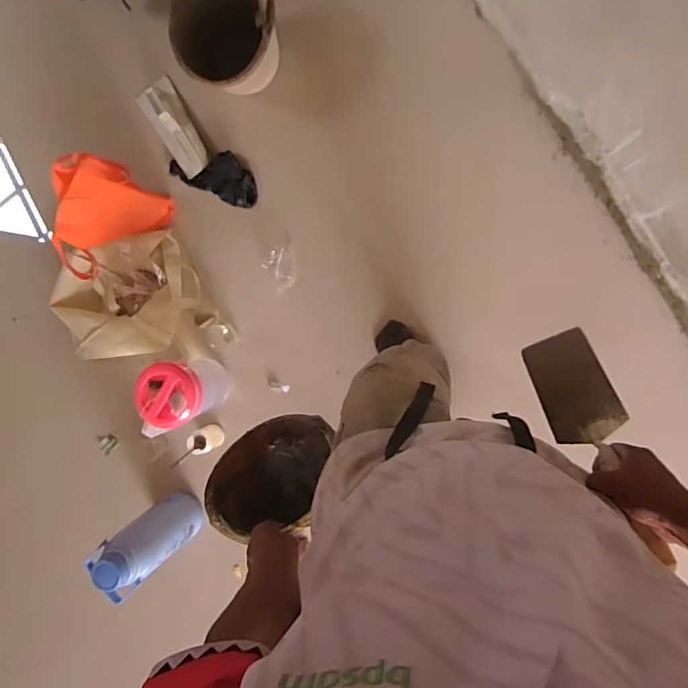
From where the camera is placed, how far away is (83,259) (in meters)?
1.425

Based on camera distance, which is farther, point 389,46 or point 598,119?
point 389,46

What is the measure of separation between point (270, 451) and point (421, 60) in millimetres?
1095

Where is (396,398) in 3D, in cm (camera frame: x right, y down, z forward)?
(7.6, 7.9, 74.1)

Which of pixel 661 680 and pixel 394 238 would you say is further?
pixel 394 238

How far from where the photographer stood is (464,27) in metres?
1.320

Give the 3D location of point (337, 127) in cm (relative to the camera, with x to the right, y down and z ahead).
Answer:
(-1.8, -60.1, 141.0)

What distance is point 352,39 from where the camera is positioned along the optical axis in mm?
1402

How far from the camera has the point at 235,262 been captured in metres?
1.418

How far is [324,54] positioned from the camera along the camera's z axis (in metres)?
1.413

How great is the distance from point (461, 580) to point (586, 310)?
1165mm

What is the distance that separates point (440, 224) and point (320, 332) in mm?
439

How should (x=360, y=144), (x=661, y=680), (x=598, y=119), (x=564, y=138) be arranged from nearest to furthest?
(x=661, y=680), (x=598, y=119), (x=564, y=138), (x=360, y=144)

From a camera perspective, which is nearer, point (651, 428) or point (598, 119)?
point (598, 119)

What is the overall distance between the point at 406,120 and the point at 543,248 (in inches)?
19.87

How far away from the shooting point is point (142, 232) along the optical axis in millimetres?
1410

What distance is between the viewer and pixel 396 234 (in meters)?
1.395

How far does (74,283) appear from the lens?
1.444 metres

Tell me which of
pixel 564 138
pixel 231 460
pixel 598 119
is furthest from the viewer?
pixel 564 138

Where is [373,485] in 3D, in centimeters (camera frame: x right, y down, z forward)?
(2.9, 14.2, 51.2)

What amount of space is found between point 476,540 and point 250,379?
112.7cm

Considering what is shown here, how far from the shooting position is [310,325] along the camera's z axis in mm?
1413

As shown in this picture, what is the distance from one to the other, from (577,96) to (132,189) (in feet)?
3.553
